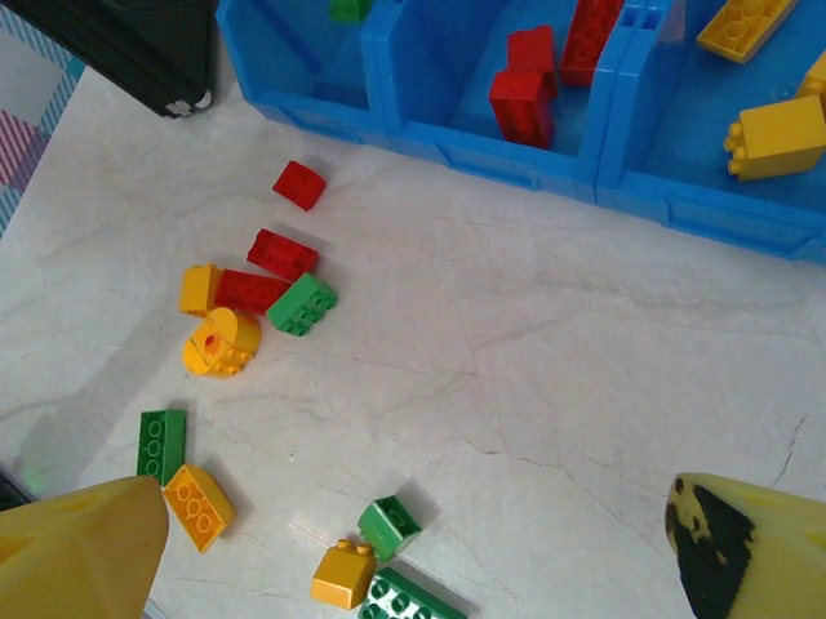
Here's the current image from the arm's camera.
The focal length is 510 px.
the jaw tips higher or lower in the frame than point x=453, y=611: higher
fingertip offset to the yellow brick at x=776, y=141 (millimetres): right by 209; up by 33; forward by 235
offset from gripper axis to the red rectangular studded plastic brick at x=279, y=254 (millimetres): left by 110; down by 73
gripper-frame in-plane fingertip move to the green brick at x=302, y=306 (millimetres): left by 84; down by 97
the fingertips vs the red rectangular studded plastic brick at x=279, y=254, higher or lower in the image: lower
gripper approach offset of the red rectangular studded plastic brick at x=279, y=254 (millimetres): 333
